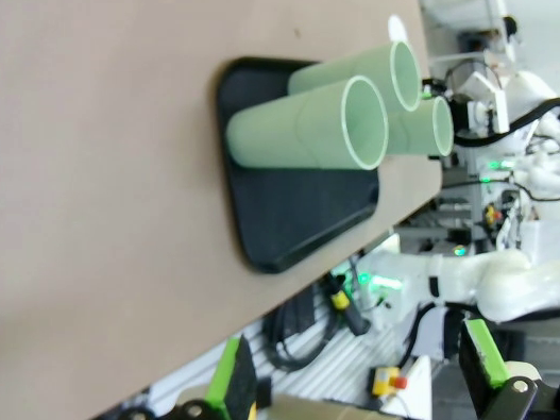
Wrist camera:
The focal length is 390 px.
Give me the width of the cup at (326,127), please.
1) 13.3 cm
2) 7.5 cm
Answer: 2
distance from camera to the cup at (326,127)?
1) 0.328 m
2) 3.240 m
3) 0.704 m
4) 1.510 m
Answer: 1
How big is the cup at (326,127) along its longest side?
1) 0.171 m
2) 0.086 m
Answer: 1
